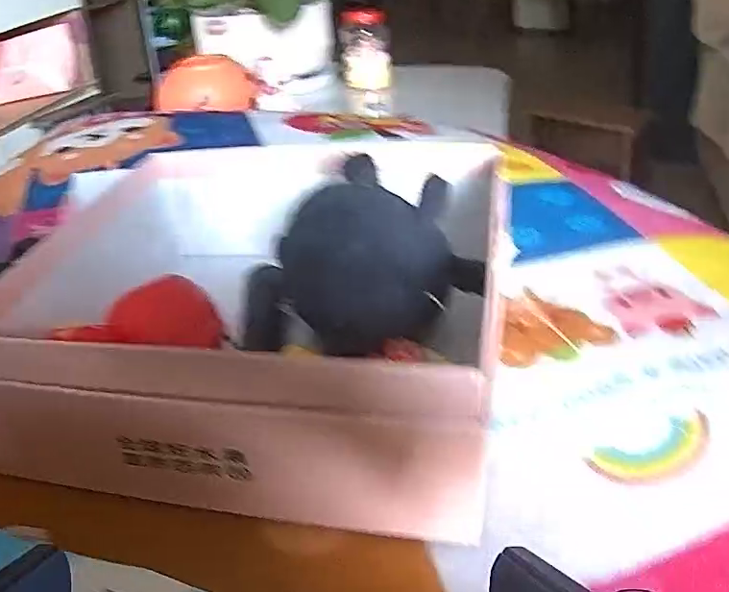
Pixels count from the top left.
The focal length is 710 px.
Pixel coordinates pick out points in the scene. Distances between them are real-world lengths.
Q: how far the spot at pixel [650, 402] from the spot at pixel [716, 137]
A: I get 149.6 cm.
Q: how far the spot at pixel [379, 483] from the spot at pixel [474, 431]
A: I get 3.9 cm.
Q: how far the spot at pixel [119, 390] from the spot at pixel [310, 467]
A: I get 6.9 cm.
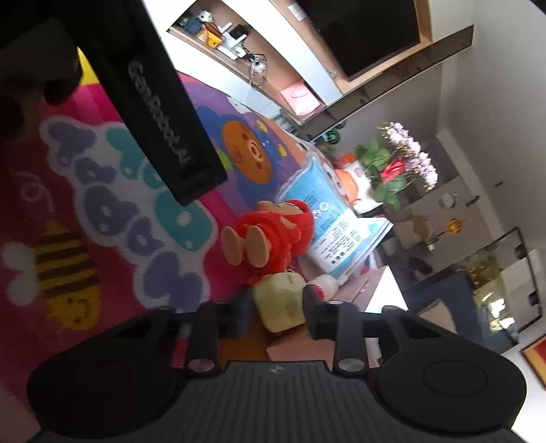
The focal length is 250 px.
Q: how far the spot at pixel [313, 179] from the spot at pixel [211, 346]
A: I get 20.7 cm.
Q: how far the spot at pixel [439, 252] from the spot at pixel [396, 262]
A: I get 97.5 cm.
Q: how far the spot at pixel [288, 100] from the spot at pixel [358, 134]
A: I get 166.5 cm.
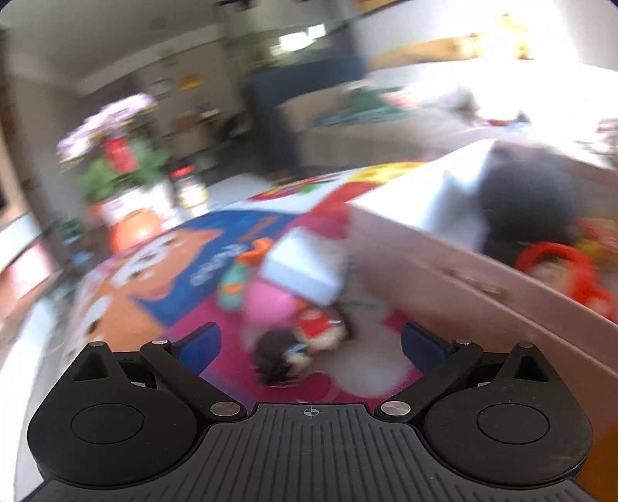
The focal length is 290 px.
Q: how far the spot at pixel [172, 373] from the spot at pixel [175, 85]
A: I get 540.3 cm.
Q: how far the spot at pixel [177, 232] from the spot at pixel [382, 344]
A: I get 30.3 cm.
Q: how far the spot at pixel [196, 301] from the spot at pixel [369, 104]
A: I get 141.4 cm.
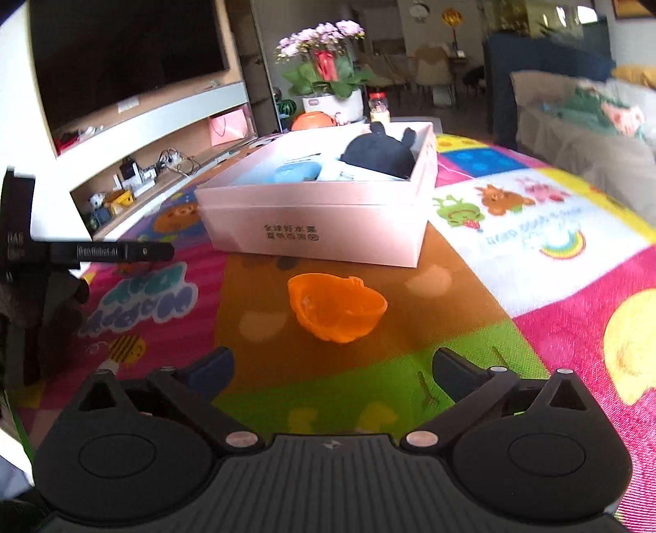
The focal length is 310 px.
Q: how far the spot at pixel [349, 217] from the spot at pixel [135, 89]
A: I get 208.6 cm.
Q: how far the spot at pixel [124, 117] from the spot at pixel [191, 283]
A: I get 194.3 cm.
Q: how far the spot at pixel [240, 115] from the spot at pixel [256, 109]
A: I get 36.1 cm.
